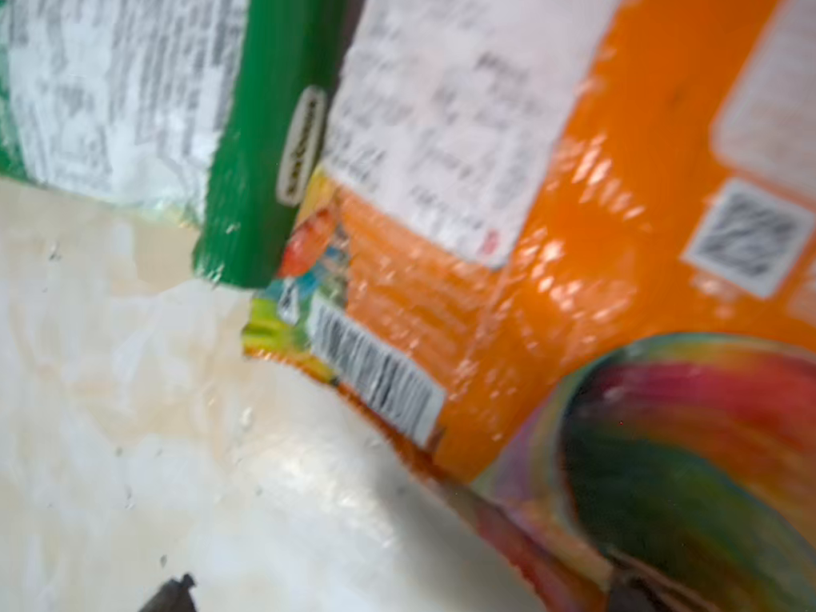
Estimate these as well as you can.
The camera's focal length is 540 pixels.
Input: If the aim is to nudge the orange packet near <689, 261> so it ends up nearer the dark green packet near <265, 53>, should the gripper contact the orange packet near <689, 261> on its left or right side from the camera's perspective?
Output: Right
Input: To shift the view from the dark green packet near <265, 53> toward the orange packet near <689, 261>, should the camera pan right or left?
Output: Right
